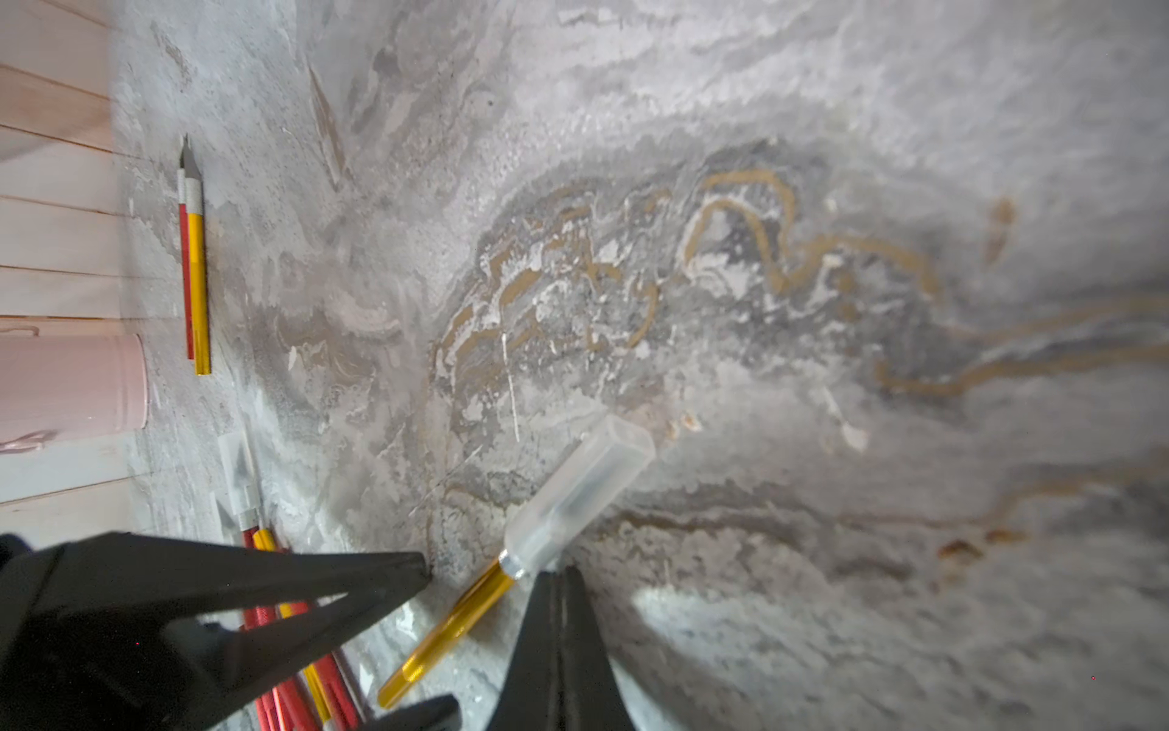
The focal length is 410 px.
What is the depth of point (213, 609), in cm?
9.9
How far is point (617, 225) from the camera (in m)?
0.089
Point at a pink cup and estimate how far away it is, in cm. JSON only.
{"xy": [83, 387], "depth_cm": 37.1}
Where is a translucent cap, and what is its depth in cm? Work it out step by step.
Pixel: (614, 452)
Edges: (550, 478), (594, 518)
Apparent span = sqrt((594 - 550)^2 + (518 - 478)^2) = 59 px
Real span ≈ 1.3 cm
Distance = focal length * real span / apparent span = 410 * 1.3 / 59 = 9.0 cm
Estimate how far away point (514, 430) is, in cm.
11.0
